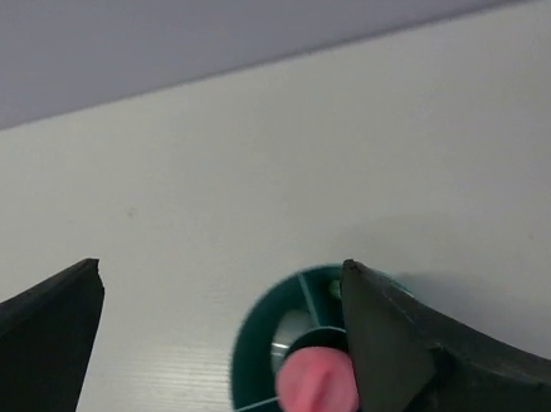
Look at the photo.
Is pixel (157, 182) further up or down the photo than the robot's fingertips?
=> up
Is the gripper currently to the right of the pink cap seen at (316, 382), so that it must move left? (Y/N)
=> N
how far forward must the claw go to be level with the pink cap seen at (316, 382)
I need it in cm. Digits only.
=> 1.5
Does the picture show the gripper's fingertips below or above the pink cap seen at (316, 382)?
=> above
